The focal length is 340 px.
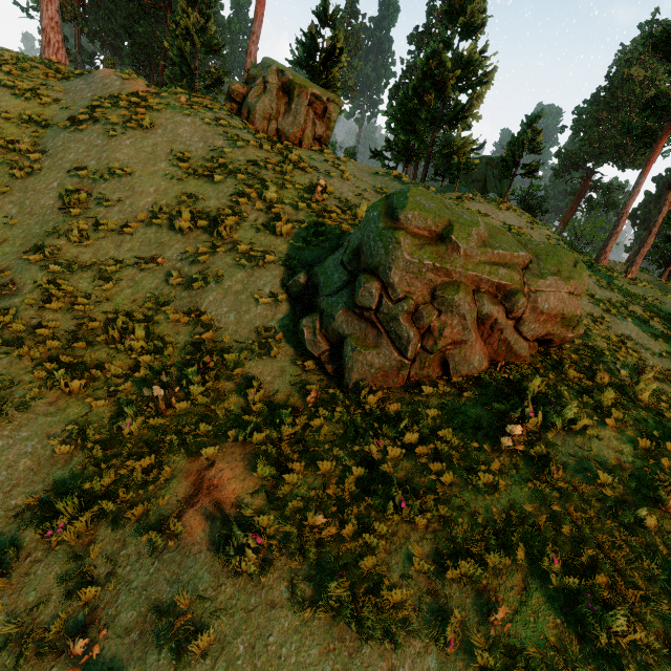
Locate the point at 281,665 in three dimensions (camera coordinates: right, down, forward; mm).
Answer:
(-662, 4043, 4113)

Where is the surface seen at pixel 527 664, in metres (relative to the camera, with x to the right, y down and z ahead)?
(2.35, 4.02, 4.10)

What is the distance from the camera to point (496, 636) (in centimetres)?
430

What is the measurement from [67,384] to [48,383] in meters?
0.29

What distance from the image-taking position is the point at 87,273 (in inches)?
319

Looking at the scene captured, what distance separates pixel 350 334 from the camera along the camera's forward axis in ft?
21.8

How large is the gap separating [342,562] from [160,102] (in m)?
14.6

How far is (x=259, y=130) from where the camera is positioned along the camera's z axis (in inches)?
533

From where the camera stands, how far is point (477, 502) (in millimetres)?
5344

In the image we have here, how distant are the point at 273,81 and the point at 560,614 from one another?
17.1 metres

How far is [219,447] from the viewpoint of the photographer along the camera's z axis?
19.2 ft

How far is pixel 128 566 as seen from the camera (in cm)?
476

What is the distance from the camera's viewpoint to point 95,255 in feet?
27.6

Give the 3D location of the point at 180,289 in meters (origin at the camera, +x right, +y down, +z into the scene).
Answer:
(-3.76, -1.11, 8.16)

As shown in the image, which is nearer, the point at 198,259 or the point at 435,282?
the point at 435,282

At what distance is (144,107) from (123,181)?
11.7 ft

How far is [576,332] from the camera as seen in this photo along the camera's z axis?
7.82 m

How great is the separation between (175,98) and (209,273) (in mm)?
8336

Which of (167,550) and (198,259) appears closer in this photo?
(167,550)

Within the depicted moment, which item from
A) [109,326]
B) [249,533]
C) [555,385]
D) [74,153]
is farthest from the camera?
[74,153]

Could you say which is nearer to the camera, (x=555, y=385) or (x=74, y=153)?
(x=555, y=385)

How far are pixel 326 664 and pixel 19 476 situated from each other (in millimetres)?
5461

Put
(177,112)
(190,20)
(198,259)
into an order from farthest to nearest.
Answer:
(190,20), (177,112), (198,259)
